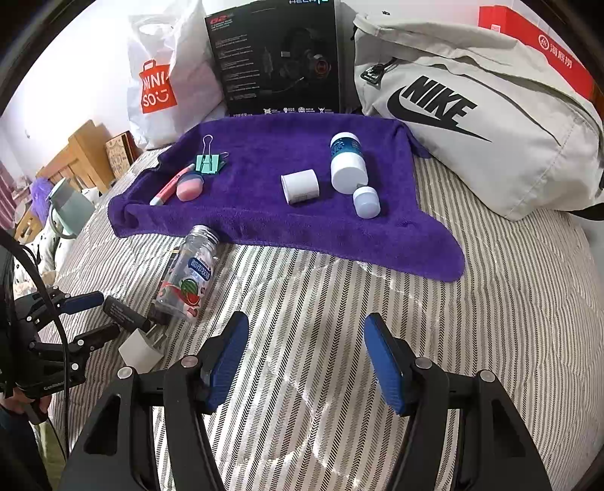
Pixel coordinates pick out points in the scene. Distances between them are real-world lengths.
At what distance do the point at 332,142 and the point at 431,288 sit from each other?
0.19m

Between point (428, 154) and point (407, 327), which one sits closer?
point (407, 327)

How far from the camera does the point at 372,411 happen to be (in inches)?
4.87

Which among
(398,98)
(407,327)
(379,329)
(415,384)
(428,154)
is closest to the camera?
(415,384)

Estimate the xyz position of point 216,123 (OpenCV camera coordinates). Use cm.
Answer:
(-15.0, -22.2, 31.8)

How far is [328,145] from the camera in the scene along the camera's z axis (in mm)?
283

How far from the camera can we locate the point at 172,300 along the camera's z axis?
150 millimetres

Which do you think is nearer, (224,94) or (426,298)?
(426,298)

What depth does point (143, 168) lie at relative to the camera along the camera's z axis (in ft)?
1.14

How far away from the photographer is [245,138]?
1.041ft

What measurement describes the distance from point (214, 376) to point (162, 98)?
42.9cm

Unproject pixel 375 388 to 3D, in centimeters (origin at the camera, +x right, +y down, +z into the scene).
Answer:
(4.6, 8.8, 13.2)

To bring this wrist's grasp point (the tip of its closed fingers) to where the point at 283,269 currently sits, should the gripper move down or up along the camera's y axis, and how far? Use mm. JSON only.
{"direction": "up", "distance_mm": 26}

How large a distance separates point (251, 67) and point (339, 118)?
7.12 inches

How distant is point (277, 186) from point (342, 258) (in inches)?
4.48

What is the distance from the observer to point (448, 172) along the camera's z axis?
24.6 centimetres

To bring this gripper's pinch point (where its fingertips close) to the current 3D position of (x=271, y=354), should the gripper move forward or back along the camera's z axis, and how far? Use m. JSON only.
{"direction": "forward", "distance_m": 0.025}

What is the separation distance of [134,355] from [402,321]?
0.686ft

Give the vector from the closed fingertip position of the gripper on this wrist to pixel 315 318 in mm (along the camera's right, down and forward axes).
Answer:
(6, 8, 37)

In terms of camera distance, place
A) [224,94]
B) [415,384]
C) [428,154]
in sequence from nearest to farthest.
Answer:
[415,384] < [428,154] < [224,94]

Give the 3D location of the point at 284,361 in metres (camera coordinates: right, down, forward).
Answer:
(-0.015, 0.073, 0.150)

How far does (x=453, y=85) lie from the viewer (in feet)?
0.54

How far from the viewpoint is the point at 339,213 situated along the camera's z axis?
0.699 ft

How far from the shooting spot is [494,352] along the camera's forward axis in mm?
128

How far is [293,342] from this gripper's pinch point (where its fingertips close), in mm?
39

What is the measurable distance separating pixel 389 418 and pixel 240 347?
109 mm

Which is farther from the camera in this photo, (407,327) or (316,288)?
(316,288)
